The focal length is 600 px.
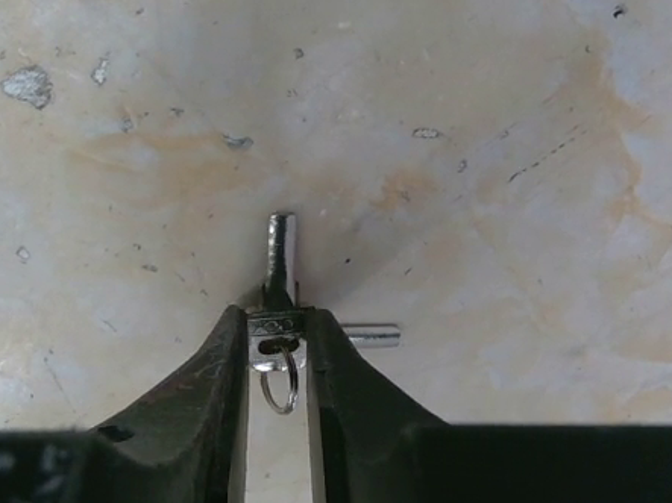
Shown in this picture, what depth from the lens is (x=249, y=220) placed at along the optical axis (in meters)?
0.138

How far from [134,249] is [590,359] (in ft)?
0.454

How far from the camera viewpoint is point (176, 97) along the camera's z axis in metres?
0.121

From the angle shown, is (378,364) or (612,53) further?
(378,364)

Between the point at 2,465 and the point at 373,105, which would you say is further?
the point at 373,105

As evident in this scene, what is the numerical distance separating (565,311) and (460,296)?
0.034 meters

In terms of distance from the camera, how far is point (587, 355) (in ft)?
0.608

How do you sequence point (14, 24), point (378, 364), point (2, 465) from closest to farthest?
1. point (2, 465)
2. point (14, 24)
3. point (378, 364)

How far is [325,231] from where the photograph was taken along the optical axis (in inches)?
5.67

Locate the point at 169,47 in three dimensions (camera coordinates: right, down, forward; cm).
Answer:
(-3.3, -4.1, 11.5)

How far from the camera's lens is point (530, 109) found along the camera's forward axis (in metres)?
0.139

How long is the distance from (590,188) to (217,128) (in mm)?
95

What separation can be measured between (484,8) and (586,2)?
23mm

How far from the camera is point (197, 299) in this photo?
147 mm

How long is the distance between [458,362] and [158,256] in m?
0.091

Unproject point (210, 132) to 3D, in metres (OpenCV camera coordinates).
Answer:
(-0.027, -0.026, 0.126)

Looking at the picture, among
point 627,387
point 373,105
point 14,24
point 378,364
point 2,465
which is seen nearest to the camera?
point 2,465

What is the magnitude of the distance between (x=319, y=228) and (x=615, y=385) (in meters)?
0.117

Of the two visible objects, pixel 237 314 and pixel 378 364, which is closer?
pixel 237 314

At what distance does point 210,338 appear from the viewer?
4.58 inches

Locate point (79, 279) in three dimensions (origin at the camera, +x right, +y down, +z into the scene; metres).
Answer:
(-0.061, 0.007, 0.137)

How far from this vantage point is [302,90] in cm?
12.6

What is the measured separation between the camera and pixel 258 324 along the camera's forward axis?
0.148m
